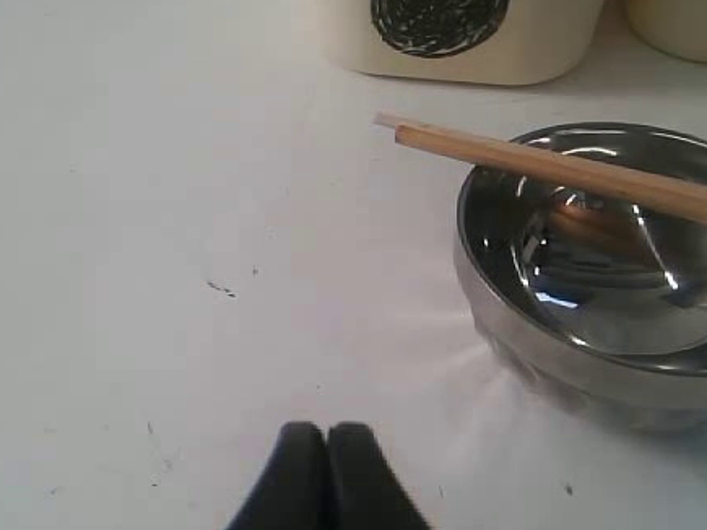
Which way is the round polished steel bowl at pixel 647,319, left or right of the gripper jaws? right
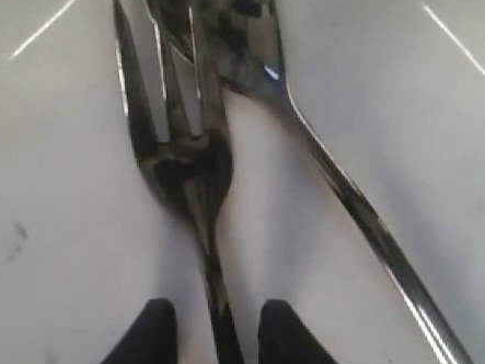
Which way is the spoon at pixel 261,74, left or right of the gripper jaws? right
